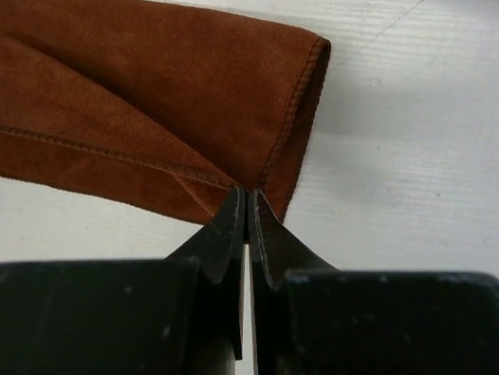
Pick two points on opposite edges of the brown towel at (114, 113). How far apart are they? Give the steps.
Physical size ≈ 14.6 cm
Opposite edges: (98, 194), (137, 0)
Apparent size = sqrt((137 - 98)^2 + (194 - 0)^2) = 198 px
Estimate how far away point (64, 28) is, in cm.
26.1
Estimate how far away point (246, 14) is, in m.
0.23
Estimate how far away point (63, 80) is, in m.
0.25
